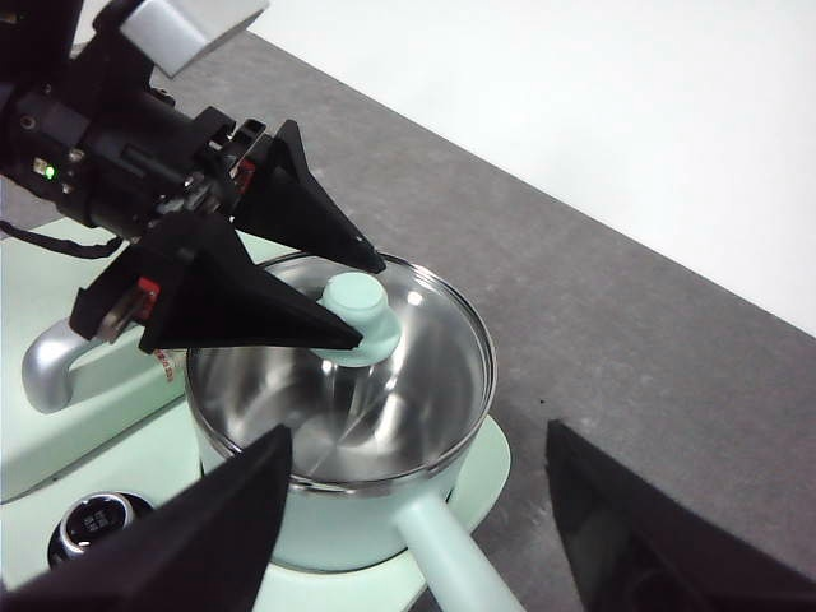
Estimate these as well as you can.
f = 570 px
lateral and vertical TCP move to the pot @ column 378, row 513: 0.8 inches left; 4.4 inches down
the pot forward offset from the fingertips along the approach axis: 4.2 inches
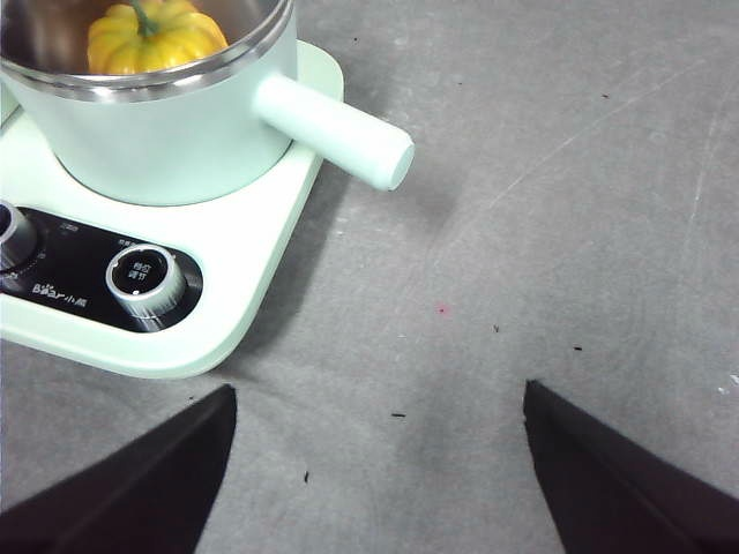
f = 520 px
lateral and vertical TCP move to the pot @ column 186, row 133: 3.8 inches left; 1.7 inches up
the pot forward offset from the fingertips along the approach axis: 6.4 inches
